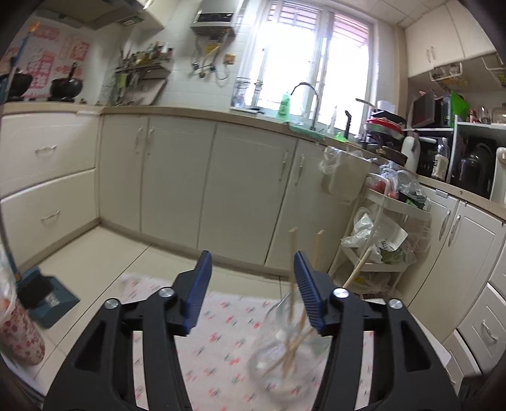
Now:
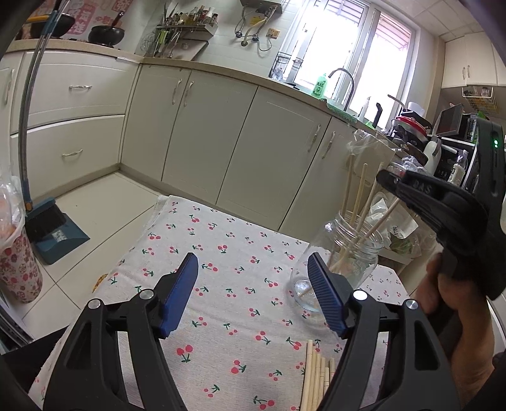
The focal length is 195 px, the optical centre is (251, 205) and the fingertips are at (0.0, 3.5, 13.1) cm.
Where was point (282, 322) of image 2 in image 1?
[245, 398]
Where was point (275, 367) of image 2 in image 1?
out of view
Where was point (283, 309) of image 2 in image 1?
[246, 385]
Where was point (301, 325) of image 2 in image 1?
[265, 398]
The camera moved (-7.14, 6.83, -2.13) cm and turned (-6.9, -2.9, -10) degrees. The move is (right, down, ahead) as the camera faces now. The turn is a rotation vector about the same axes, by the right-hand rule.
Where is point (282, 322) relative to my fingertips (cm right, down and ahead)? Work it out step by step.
In image 1: (245, 398)
Lens distortion: too large to triangulate
Depth: about 18.6 cm
Right of the camera: about 3.5 cm
Down from the camera: about 13.0 cm
Offset = (right, down, depth) - fingertips = (3.5, 13.0, 18.6) - (0.0, 3.5, 13.1) = (3.5, 9.5, 5.5) cm
Between the fingers? no
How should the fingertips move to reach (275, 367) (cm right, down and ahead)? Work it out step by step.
In image 1: out of view, so can't triangulate
Depth: about 13.3 cm
Right of the camera: about 2.2 cm
Down from the camera: about 15.0 cm
Offset = (right, down, depth) - fingertips = (2.2, 15.0, 13.3) - (0.0, 3.5, 13.1) = (2.2, 11.5, 0.2) cm
Between the fingers? no
